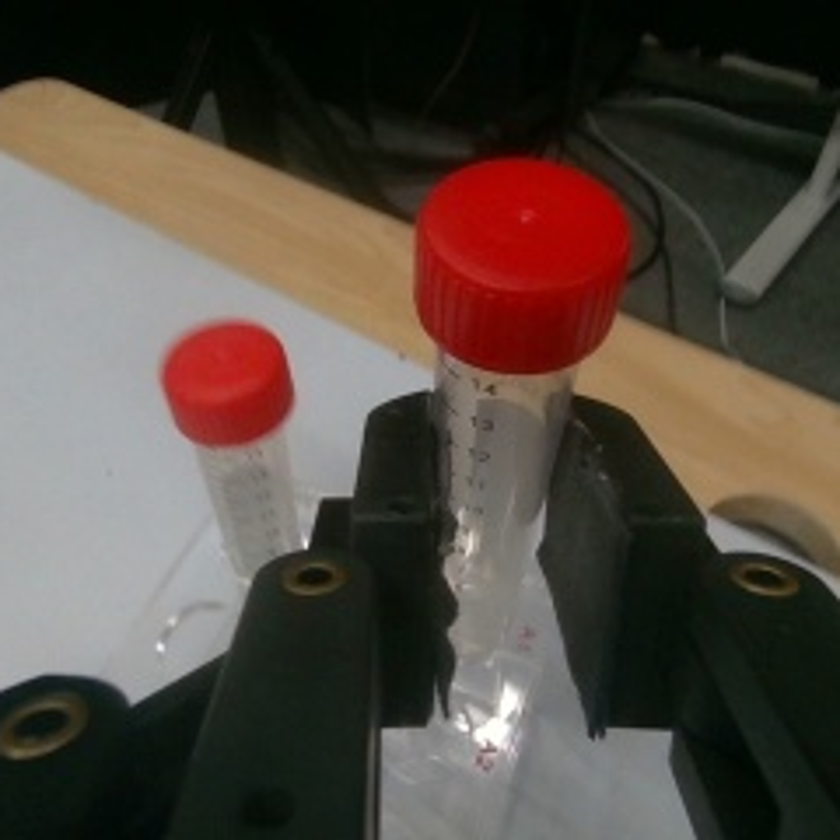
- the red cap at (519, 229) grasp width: 1.9 centimetres
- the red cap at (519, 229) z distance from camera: 7.0 centimetres
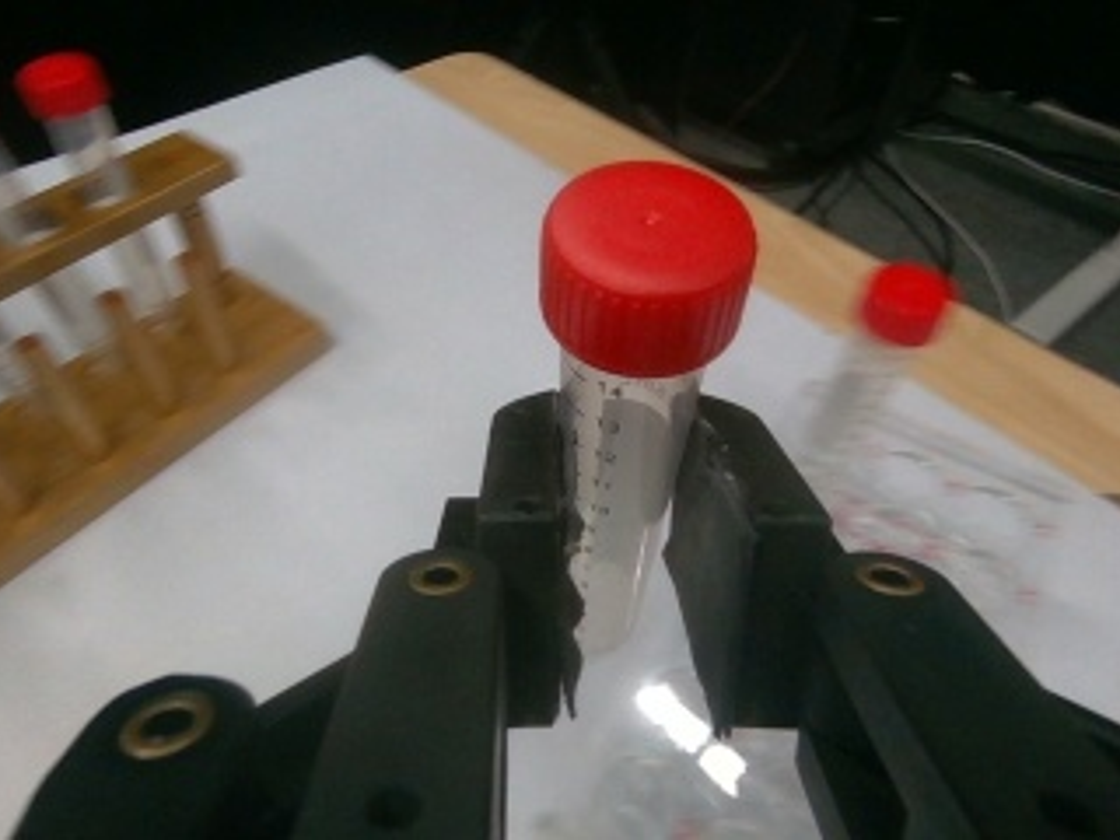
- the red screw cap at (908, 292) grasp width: 1.8 centimetres
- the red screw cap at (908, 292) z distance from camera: 18.1 centimetres
